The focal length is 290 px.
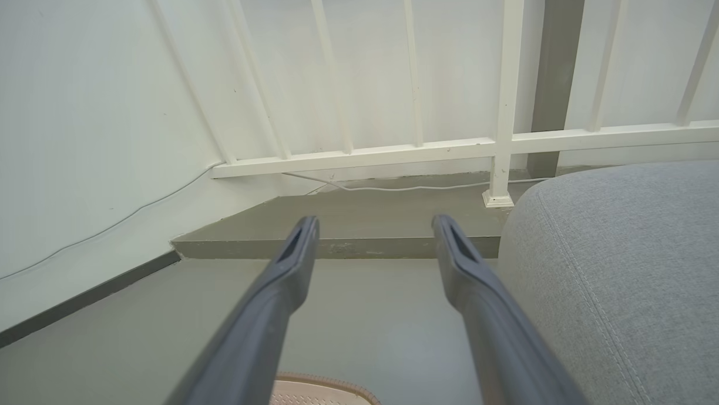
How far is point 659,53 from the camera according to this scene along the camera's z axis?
0.551 meters

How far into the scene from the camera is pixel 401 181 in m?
0.940

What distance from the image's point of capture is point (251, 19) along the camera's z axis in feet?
2.628

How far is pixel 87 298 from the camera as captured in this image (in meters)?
0.818

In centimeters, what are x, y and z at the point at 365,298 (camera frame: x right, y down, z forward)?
(1.6, 22.1, 65.9)

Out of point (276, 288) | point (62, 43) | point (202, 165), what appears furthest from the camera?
point (202, 165)

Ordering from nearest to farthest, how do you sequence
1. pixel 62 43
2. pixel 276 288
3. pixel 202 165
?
pixel 276 288
pixel 62 43
pixel 202 165

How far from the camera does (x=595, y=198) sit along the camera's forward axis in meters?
0.317

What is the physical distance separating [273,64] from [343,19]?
0.808 ft

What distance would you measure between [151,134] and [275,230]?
0.413 m

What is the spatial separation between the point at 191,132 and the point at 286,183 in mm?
325

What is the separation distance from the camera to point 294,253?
92mm

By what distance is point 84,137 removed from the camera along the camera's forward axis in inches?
26.98

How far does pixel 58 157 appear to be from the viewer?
2.197ft

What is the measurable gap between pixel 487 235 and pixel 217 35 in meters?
0.856

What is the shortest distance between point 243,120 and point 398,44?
0.508 meters

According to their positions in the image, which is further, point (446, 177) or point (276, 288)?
point (446, 177)

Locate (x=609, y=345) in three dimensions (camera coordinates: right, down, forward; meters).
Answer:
(0.192, 0.110, 0.210)

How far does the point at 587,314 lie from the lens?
238mm

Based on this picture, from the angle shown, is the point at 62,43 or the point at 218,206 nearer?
the point at 62,43

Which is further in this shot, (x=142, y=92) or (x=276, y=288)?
(x=142, y=92)

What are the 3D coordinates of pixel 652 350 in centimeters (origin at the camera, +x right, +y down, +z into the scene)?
(20.5, 10.3, 18.7)

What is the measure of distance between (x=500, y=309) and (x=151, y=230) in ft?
3.335
